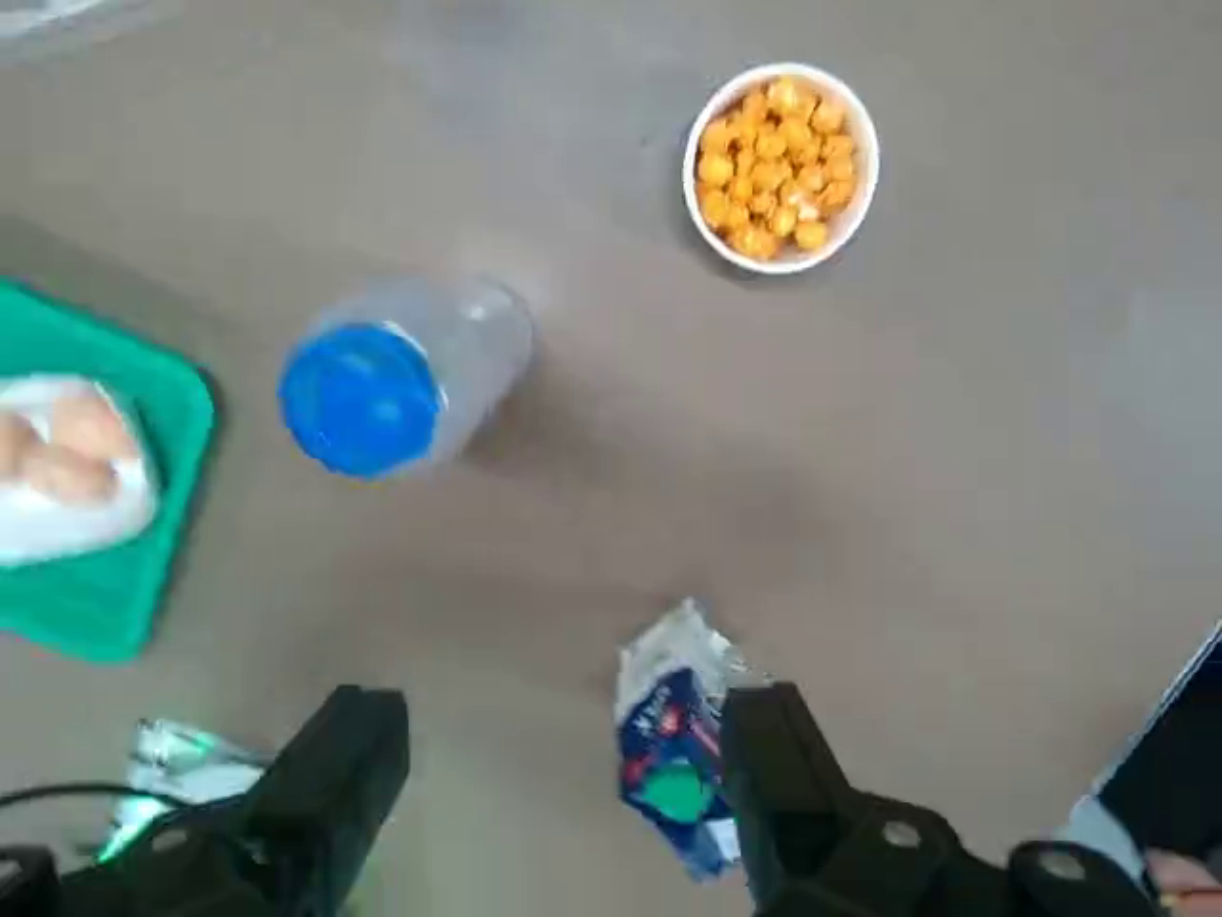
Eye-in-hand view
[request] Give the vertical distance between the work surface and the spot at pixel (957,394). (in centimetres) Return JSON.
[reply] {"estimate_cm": 0.0}
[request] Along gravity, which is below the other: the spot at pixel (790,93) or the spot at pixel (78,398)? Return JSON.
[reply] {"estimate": "spot at pixel (78,398)"}
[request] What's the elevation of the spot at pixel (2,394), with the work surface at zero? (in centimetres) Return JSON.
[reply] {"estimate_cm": 2.1}
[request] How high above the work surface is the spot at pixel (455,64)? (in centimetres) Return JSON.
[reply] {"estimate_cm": 0.0}
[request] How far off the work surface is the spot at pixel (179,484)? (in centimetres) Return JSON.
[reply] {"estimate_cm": 2.3}
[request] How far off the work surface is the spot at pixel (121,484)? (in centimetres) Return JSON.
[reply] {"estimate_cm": 2.1}
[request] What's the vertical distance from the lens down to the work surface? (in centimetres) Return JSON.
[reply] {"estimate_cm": 53.7}
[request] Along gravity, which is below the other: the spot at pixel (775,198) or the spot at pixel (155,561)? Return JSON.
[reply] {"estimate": "spot at pixel (155,561)"}
